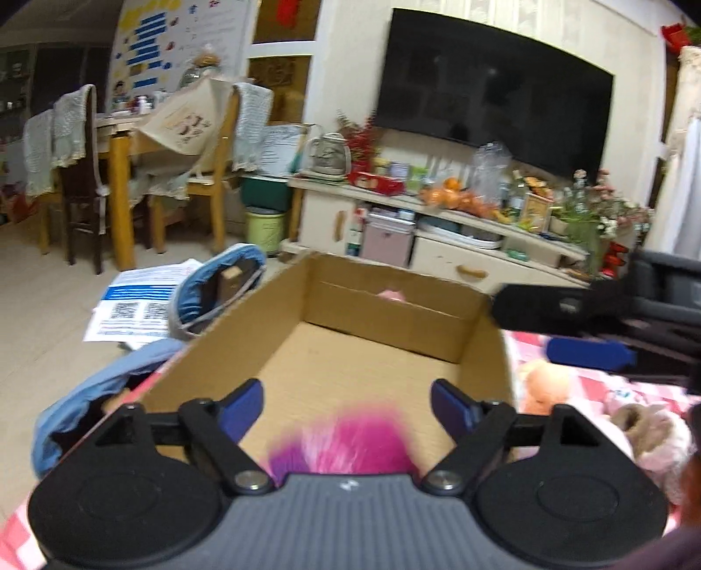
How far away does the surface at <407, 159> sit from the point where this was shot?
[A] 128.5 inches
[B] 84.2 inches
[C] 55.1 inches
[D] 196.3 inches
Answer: C
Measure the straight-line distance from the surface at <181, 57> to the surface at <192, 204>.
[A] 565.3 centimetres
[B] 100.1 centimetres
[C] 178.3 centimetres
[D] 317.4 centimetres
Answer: B
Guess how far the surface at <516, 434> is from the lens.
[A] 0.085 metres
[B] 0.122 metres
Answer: A
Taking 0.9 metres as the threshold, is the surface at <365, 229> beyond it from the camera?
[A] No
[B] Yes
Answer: B
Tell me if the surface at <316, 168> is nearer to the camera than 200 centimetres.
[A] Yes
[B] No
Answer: A
